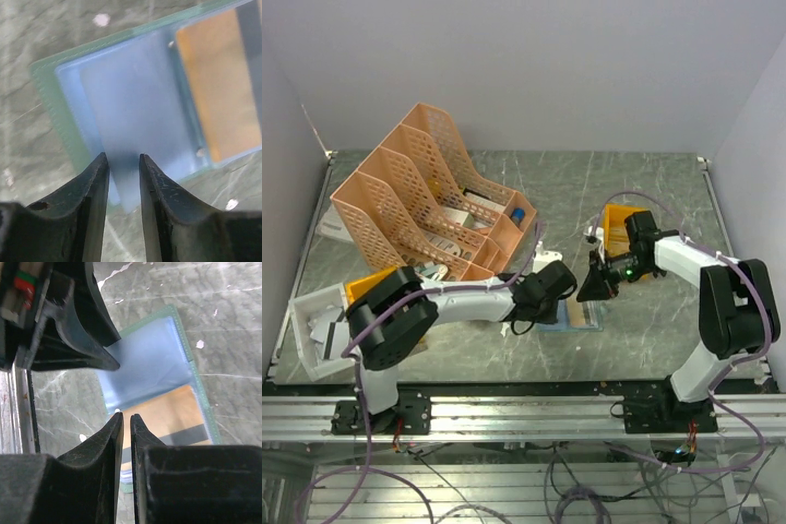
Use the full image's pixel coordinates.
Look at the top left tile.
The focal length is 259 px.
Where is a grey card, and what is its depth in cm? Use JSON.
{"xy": [134, 113], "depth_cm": 15.0}
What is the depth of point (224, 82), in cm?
14.9
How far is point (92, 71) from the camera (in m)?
0.140
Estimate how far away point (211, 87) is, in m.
0.149
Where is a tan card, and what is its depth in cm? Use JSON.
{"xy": [219, 87], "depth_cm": 15.0}
